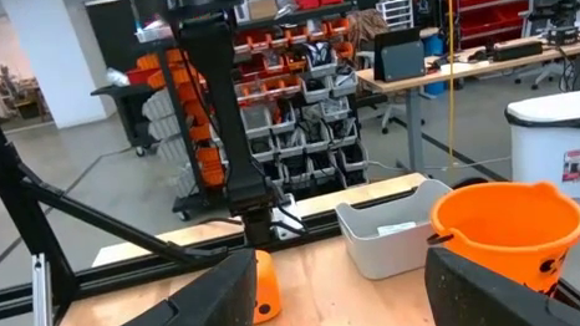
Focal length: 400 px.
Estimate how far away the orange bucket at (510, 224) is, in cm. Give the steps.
Actual size ≈ 16.0 cm
Opposite edges: (448, 193), (567, 248)
Size in the image = √((567 − 448)² + (248 − 193)²) = 131 px
Depth = focal length × actual size / size in the image = 400 × 16.0 / 131 = 48.9 cm
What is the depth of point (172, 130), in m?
2.69
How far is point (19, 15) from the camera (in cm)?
446.9
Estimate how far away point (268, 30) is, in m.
2.14
